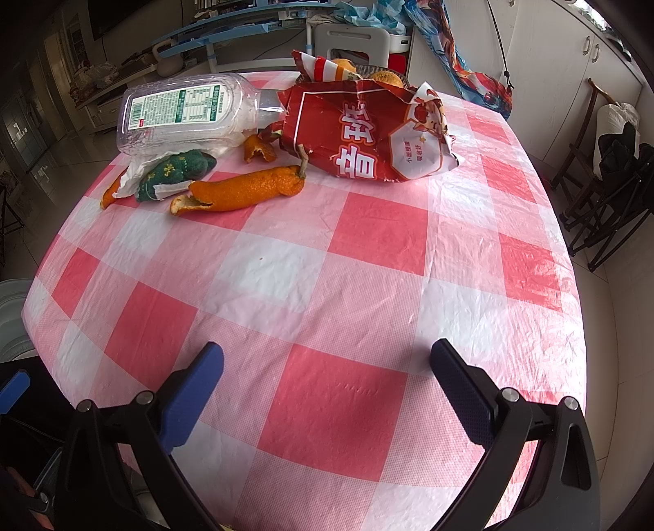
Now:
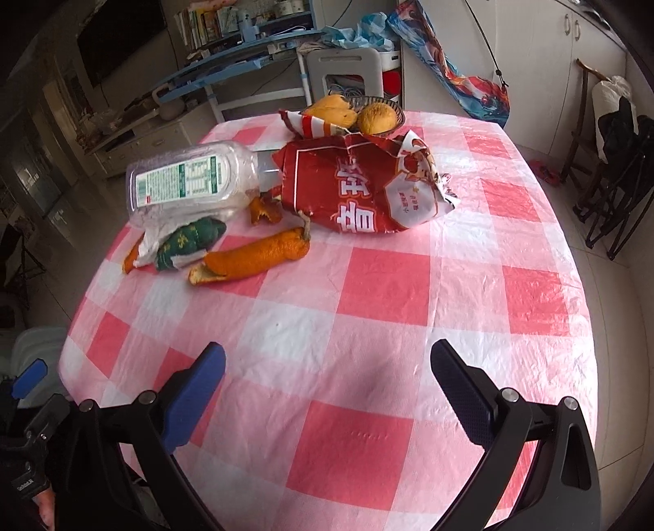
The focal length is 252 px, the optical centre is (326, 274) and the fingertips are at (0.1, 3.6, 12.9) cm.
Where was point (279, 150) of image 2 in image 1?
[285, 90]
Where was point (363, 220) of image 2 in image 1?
[364, 165]
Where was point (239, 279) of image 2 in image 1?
[224, 211]
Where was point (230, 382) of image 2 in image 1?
[201, 319]
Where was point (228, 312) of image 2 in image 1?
[208, 245]
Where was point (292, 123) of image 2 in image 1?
[305, 64]
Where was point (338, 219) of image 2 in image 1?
[338, 161]
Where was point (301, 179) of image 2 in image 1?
[304, 118]
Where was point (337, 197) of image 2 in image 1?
[338, 140]
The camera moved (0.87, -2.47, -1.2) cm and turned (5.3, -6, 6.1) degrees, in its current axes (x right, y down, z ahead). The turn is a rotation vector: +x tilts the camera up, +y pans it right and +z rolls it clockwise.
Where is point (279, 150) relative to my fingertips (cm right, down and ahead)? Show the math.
Match in image 1: (285, 90)
Lens distortion: too large to triangulate
Estimated depth ~ 17.8 cm
Right of the camera ~ -3.7 cm
Down from the camera ~ -9.7 cm
From the fingertips = (right, down, depth) - fingertips = (-3.7, -9.7, 17.8) - (0.1, 3.6, 12.9) = (-3.8, -13.3, 4.9) cm
Would closing now pinch that exact spot? no
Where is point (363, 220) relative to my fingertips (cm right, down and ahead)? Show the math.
Match in image 1: (364, 165)
Lens distortion: too large to triangulate
Estimated depth ~ 17.6 cm
Right of the camera ~ 2.7 cm
Down from the camera ~ -3.9 cm
From the fingertips = (right, down, depth) - fingertips = (2.7, -3.9, 17.6) - (0.1, 3.6, 12.9) = (2.6, -7.5, 4.7) cm
Would closing now pinch that exact spot? no
